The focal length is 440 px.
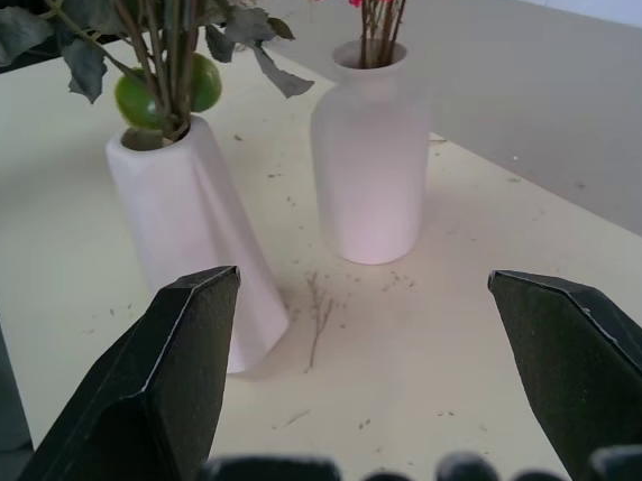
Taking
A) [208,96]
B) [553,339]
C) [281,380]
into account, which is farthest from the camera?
[281,380]

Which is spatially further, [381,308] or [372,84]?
[381,308]

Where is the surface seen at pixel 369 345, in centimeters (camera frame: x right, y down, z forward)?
(3.1, 6.6, 27.8)

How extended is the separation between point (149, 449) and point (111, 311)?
0.909ft

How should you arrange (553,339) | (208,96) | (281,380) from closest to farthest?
(553,339)
(208,96)
(281,380)

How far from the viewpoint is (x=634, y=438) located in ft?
0.197

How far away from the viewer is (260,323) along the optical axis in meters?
0.255

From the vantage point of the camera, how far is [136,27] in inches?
6.66

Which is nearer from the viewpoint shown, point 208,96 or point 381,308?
point 208,96

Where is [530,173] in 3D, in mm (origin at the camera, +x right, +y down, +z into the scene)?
(190, -61, 396)

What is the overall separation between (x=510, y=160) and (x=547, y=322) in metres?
0.370

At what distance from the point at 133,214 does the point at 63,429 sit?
0.164m

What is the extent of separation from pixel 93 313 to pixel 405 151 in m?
0.237

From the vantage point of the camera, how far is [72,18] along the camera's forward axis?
160mm

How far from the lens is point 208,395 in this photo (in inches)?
3.08

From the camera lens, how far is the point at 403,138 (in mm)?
262

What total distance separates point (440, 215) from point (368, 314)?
0.382 ft

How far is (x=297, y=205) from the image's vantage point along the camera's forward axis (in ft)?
1.242

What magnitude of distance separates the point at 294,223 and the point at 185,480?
11.89 inches

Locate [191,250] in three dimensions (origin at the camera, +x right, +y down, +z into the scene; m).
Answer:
(-0.061, 0.005, 0.209)

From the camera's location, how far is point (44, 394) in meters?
0.267

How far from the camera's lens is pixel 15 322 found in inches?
12.14
